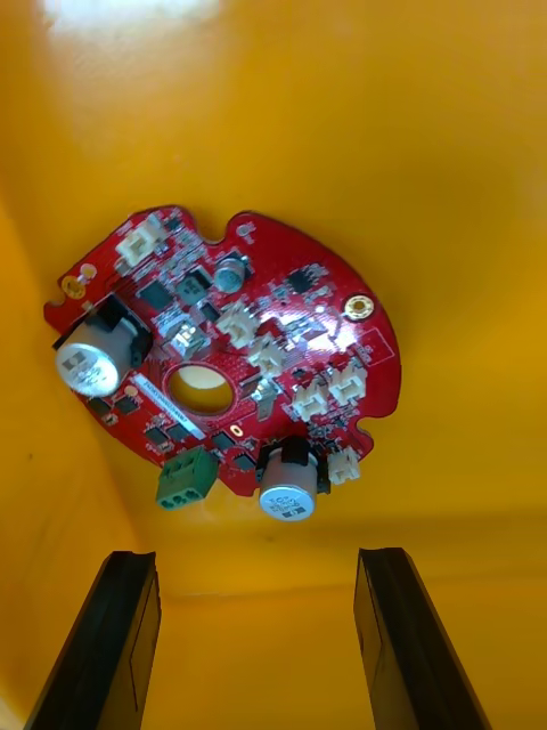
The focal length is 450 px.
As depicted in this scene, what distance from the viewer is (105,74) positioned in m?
0.09

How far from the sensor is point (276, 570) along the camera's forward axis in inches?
7.06

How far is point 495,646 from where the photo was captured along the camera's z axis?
0.17 m

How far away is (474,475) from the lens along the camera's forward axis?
151mm

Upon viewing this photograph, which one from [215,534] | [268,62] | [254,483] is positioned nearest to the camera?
[268,62]

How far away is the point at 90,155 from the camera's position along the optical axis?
0.332 feet

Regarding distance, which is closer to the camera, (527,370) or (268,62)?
(268,62)

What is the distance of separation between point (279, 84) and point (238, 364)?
0.211 ft

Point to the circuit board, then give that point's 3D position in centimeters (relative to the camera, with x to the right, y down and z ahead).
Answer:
(284, 330), at (0.5, -0.6, 10.8)

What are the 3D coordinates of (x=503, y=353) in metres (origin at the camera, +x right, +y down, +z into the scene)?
(0.069, 0.000, 0.127)

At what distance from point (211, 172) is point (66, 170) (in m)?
0.03

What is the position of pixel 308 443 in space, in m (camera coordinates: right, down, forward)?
(0.013, 0.026, 0.129)

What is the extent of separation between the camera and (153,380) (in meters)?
0.12

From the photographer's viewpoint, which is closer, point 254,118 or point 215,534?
point 254,118

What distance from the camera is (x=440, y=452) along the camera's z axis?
0.479 ft

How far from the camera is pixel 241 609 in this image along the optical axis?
18.3 cm

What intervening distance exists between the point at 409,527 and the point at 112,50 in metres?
0.17

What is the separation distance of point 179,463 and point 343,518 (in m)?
0.07
